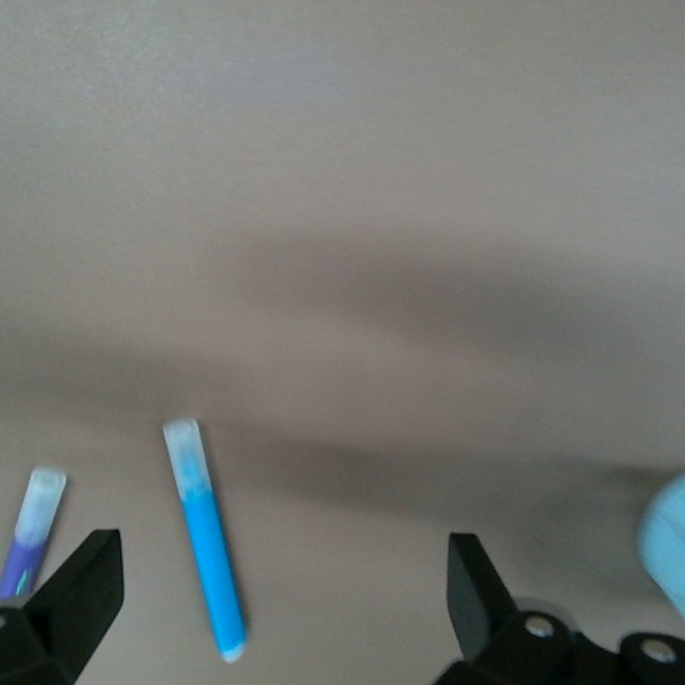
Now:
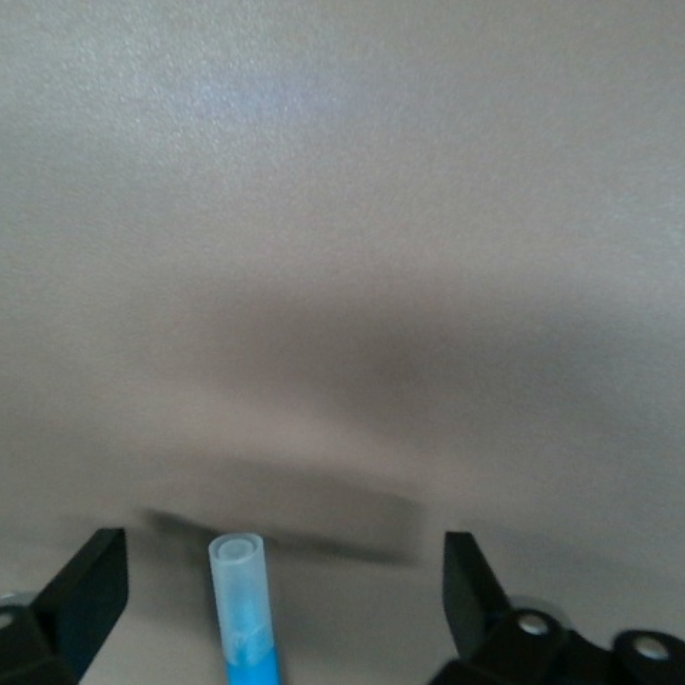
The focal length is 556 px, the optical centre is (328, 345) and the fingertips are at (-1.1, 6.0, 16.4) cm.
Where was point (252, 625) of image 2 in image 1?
[195, 476]
